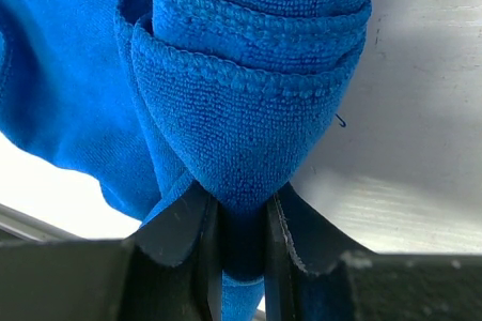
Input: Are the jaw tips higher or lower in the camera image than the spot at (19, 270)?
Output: higher
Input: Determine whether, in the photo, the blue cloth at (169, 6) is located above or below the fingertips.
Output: above
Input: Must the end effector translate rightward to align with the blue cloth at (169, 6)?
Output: nope
